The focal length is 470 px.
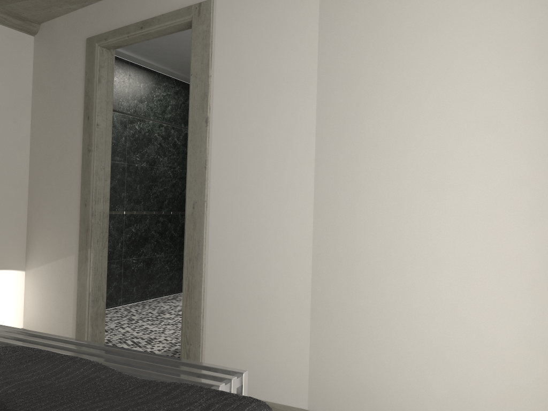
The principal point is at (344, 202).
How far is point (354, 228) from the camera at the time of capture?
101 inches

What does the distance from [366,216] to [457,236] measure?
515 millimetres

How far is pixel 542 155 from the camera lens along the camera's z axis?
2.06m

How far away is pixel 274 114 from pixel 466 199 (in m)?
1.28

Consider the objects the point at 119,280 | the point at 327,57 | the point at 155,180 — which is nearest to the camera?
the point at 327,57

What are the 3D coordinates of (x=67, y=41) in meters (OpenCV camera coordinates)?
(-2.38, -1.38, 4.02)

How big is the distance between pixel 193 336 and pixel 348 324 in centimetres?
111

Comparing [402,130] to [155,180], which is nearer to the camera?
[402,130]

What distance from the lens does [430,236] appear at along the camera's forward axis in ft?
7.66

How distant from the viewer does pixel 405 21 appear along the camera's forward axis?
2443mm

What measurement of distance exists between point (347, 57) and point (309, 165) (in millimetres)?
650

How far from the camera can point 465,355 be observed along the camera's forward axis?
222 cm

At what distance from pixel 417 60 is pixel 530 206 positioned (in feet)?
3.03

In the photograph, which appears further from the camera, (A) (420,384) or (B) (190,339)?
(B) (190,339)

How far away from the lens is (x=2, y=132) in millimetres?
4101

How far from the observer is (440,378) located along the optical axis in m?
2.29

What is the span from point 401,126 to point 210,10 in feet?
5.11

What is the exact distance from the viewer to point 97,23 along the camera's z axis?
3777 millimetres

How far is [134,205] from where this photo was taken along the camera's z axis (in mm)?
5457

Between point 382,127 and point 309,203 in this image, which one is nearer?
point 382,127

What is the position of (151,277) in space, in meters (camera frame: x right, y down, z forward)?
(-2.36, 0.92, 5.72)

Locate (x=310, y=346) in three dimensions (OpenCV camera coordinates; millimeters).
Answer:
(-195, 837, 2709)

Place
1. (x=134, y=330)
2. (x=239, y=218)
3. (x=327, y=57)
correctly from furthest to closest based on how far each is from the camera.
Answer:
(x=134, y=330)
(x=239, y=218)
(x=327, y=57)
